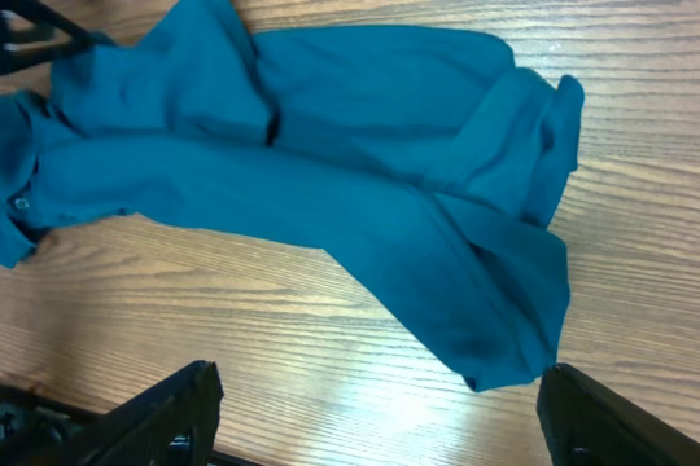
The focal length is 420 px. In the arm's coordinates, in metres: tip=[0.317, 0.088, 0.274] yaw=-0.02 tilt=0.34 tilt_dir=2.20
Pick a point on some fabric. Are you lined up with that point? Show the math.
Fabric: pixel (361, 141)
Going straight down, the gripper lands at: (445, 226)
Offset right in the image ~ -0.076 m
Offset up in the image ~ 0.067 m
Image right, in the arm's axes = (cos(yaw), sin(yaw)) = (cos(-0.02), sin(-0.02)) = (1.000, -0.020)
Image up, in the arm's axes = (-sin(yaw), cos(yaw)) = (0.020, 1.000)
Move = offset right * image right + offset up * image up = -0.076 * (1.000, -0.020) + 0.067 * (0.020, 1.000) = (-0.075, 0.069) m
Goal = tip + move = (0.317, 0.088) + (-0.075, 0.069) = (0.242, 0.157) m
Length of the move = sqrt((-0.075)**2 + 0.069**2) = 0.102 m
Lined up (within 0.02 m)? 0.102 >= 0.02, so no
